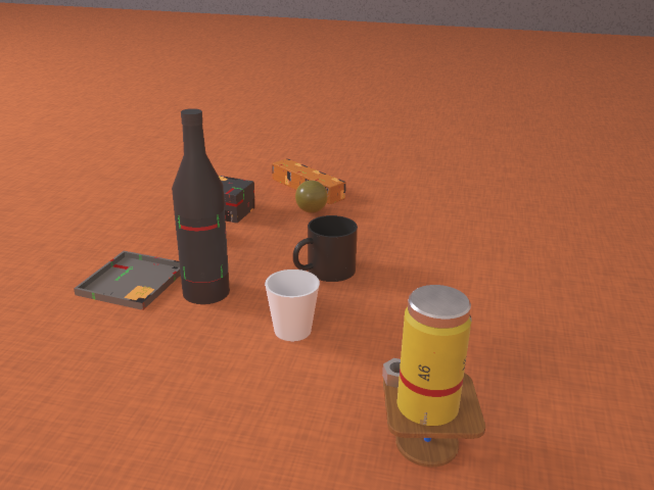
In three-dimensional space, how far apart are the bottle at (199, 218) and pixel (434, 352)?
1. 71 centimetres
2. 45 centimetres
2
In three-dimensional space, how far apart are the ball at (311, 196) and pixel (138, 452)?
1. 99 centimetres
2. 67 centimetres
2
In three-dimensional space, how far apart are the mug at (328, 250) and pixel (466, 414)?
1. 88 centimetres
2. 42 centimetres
2
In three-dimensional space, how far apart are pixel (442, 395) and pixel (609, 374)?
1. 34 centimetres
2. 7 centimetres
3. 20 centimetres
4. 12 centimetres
1
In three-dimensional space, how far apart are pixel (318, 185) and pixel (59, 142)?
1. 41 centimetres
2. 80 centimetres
2
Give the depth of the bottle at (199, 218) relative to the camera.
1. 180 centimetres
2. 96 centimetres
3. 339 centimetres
2
